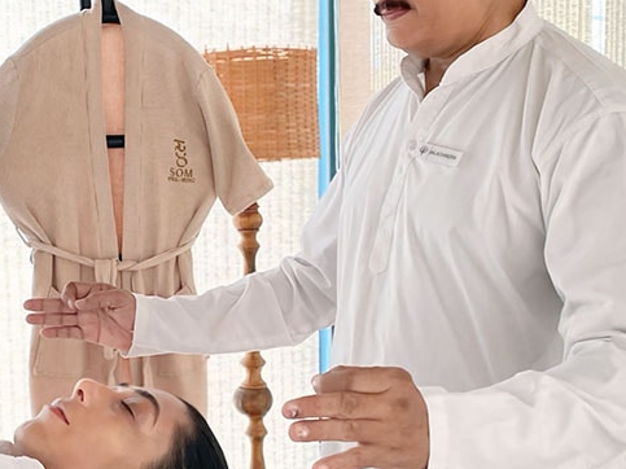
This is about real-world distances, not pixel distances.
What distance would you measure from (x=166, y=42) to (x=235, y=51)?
156mm

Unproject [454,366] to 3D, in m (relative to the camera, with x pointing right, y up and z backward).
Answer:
(0.21, -0.20, -1.56)

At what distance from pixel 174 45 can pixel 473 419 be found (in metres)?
1.40

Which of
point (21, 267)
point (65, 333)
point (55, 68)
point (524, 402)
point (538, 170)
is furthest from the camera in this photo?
point (21, 267)

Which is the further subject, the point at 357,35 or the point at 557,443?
the point at 357,35

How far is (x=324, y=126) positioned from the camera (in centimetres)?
316

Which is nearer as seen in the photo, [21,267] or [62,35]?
[62,35]

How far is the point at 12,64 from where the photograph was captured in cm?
222

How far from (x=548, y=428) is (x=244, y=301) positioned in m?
0.82

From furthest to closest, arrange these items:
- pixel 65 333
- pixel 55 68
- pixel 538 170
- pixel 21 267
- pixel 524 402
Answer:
pixel 21 267 > pixel 55 68 > pixel 65 333 > pixel 538 170 > pixel 524 402

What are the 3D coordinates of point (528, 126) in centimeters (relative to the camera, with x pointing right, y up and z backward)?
(30, 15, -148)

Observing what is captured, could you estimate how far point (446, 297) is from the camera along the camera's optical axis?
156 cm

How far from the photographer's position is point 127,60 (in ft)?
7.44

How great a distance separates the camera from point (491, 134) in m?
1.53

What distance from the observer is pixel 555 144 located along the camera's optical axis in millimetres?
1420

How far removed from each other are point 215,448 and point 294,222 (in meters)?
1.47

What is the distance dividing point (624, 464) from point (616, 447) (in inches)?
15.0

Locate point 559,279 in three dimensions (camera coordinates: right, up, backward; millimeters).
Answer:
(315, -58, -1362)

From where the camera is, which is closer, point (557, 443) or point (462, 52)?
point (557, 443)

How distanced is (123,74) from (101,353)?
2.06ft

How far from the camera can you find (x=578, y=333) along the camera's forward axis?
1.31 metres

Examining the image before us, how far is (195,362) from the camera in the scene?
240 centimetres

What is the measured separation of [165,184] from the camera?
2319 mm
